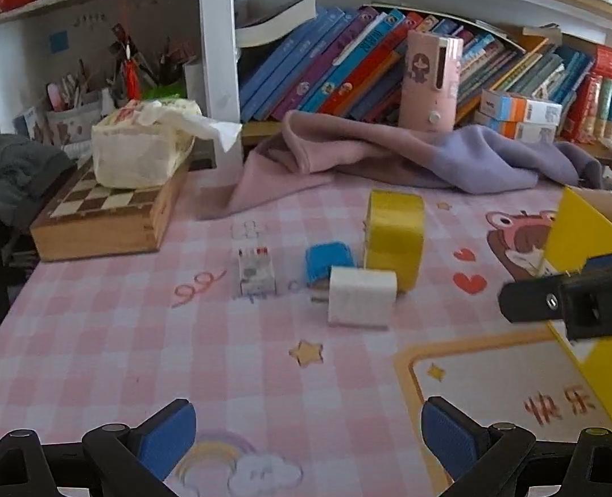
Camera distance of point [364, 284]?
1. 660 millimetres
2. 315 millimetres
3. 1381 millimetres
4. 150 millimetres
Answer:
2
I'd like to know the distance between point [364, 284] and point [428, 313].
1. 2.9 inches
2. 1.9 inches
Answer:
1
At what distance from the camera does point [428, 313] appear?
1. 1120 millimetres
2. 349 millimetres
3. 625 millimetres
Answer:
2
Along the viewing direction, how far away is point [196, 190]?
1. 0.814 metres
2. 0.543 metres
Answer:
2
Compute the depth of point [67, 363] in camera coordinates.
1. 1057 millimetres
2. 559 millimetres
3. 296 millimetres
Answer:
3
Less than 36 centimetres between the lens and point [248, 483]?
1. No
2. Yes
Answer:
2
